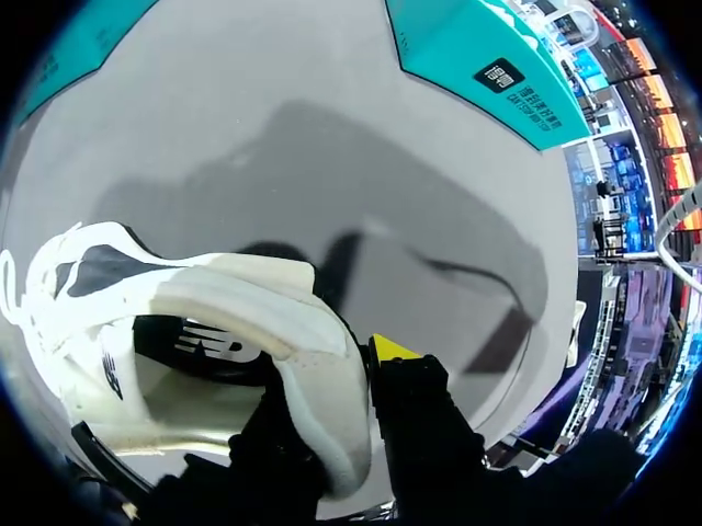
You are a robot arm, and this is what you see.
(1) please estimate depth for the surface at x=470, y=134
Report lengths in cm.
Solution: 25.0cm.
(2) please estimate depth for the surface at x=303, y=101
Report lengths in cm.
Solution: 17.2cm.
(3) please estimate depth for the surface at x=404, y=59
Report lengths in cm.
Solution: 20.3cm.
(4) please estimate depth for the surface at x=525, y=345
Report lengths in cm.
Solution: 29.4cm.
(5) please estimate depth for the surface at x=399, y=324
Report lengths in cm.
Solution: 19.9cm.
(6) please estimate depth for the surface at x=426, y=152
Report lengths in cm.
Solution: 21.8cm.
